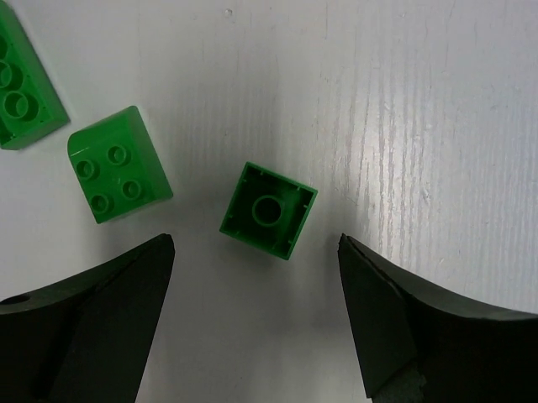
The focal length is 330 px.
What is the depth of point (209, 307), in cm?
16.5
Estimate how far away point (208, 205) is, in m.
0.16
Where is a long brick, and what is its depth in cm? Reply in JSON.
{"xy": [21, 88], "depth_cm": 15.6}
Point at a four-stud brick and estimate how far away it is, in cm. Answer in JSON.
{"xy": [120, 164], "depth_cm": 14.0}
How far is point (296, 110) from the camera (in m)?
0.15
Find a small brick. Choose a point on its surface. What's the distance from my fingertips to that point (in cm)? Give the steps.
Where the fingertips would meet: pixel (255, 243), depth ≈ 14.9 cm
Small brick: pixel (269, 211), depth ≈ 13.8 cm
Forward = object depth - fingertip depth = 13.8 - 14.9 = -1.1 cm
Right of the fingertips ≈ 0.6 cm
Down from the fingertips ≈ -1.5 cm
Straight-line distance = √(forward² + right² + down²) = √((-1.1)² + 0.6² + (-1.5)²) = 2.0 cm
